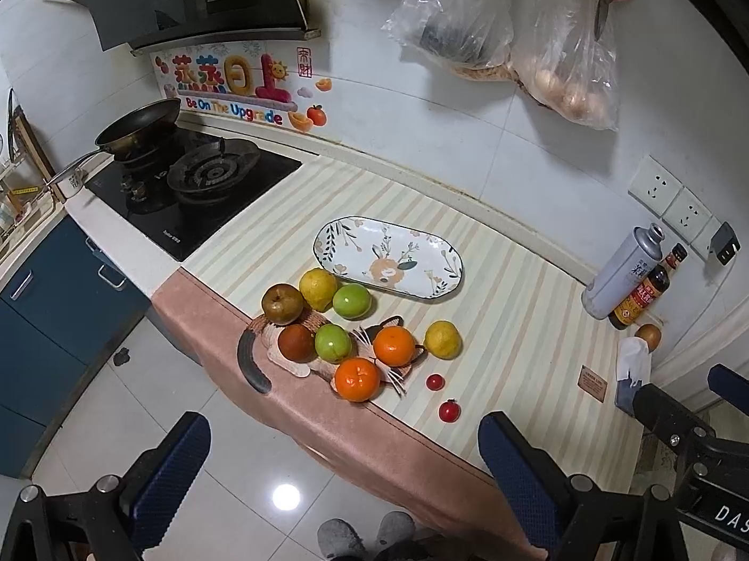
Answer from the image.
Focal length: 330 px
If the camera were pointing due north, would the black hob at x=134, y=188 be west or east of the citrus fruit at x=356, y=378? -> West
If you rotated the image a full 360 degrees, which side of the citrus fruit at x=356, y=378 would the black hob at x=134, y=188 be on, left or right? -> Left
If told to leave out the wider object, which of the lemon at x=442, y=339 or the floral oval plate at x=374, y=253 would you keep? -> The lemon
